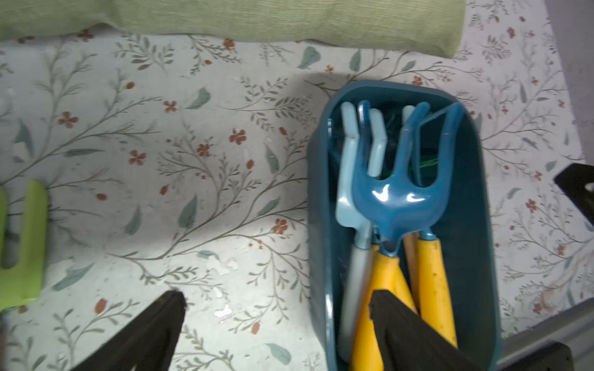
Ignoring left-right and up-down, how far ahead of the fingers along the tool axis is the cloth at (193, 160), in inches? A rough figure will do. 5 in
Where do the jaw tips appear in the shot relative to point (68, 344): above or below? above
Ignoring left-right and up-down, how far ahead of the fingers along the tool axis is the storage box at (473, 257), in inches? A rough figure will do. 3 in
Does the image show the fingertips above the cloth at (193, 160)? no
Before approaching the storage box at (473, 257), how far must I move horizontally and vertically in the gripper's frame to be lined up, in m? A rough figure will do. 0.19 m right, then 0.06 m down
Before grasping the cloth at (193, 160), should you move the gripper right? no
